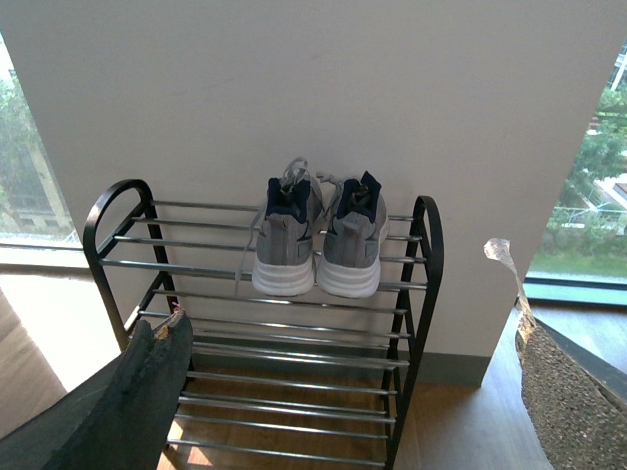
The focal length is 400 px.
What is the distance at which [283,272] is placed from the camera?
502 millimetres

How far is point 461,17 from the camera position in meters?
0.518

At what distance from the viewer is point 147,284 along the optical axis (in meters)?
0.841

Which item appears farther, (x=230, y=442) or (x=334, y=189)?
(x=230, y=442)

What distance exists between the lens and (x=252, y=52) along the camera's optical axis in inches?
22.24

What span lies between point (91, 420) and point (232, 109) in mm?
599

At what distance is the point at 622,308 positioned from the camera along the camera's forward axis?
3.692ft

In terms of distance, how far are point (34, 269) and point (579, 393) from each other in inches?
64.86

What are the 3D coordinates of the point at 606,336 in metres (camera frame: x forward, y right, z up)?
(1.041, 0.776, -0.269)

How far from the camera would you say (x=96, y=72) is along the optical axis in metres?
0.605

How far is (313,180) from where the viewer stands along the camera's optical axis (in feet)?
1.962

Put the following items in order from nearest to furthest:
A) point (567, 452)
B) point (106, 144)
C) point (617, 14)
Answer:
point (567, 452) < point (617, 14) < point (106, 144)

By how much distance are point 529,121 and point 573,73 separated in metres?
0.078

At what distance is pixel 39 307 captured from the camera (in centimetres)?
122.0

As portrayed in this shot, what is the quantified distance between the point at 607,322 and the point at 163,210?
1173mm

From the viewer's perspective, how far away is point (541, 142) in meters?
0.595

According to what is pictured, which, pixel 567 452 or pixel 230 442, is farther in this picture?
pixel 230 442

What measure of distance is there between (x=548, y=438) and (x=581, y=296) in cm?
129.6

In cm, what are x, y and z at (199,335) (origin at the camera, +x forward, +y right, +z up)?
(92.5, -26.5, -23.4)

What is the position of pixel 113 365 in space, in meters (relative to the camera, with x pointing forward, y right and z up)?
(0.077, -0.039, -0.025)

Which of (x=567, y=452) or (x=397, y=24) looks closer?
(x=567, y=452)

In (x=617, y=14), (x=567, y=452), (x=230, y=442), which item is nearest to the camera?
(x=567, y=452)

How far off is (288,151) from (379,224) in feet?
0.719
